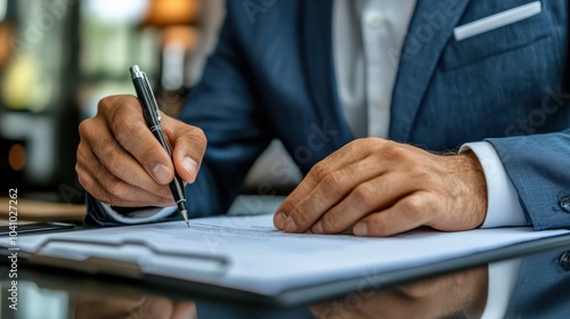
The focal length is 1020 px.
[request] Which would be longer on a tape measure, the black and silver pen at 157,131 or the pen clip?
[reply] The black and silver pen is the bigger object.
[request] Work out how far the pen clip is from the camera's viewpoint.
[reply] Around 81.6 centimeters.
[request] What's the camera depth reading for the white shirt cuff at 497,188?
[reply] Its depth is about 77.5 centimeters.
